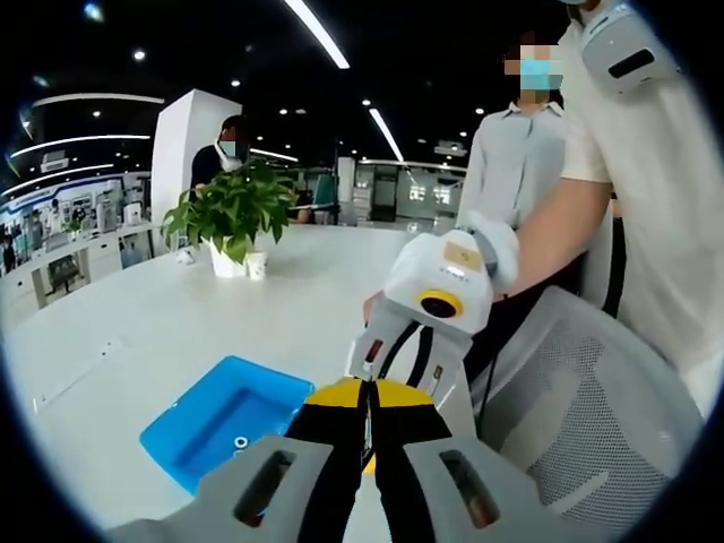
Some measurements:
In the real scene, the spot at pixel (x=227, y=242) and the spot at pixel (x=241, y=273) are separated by 13 cm, point to point.
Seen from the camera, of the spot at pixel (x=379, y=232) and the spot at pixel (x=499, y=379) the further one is the spot at pixel (x=379, y=232).
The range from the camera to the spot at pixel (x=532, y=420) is 20 cm.
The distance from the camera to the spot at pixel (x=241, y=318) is 42 cm.
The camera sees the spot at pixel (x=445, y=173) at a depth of 462 cm.
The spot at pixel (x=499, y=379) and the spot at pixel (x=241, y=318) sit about 47 cm from each other.
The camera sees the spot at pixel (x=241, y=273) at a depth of 63 cm.
